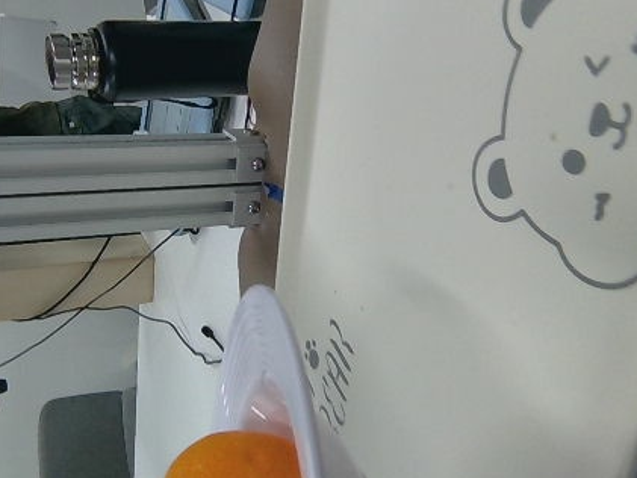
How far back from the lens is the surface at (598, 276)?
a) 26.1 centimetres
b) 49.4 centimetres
a

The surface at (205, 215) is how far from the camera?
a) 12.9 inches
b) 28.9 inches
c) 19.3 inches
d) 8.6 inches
c

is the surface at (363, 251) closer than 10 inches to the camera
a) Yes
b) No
b

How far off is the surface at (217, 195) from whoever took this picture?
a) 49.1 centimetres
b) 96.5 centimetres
a

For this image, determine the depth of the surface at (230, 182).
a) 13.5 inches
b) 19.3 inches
b

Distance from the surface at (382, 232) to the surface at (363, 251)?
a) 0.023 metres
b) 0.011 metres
a

